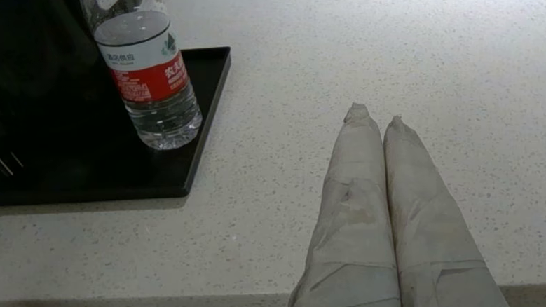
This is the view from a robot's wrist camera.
farther of the point at x=506, y=215 and the bottle located at x=137, y=54 ... The bottle located at x=137, y=54.
farther of the point at x=422, y=56 and the point at x=502, y=110 ... The point at x=422, y=56.
farther of the point at x=409, y=101 and the point at x=64, y=253 ... The point at x=409, y=101.
farther of the point at x=213, y=136 and the point at x=54, y=280 ... The point at x=213, y=136.
3D distance between the bottle located at x=137, y=54 and the point at x=213, y=136 ... 0.11 m.
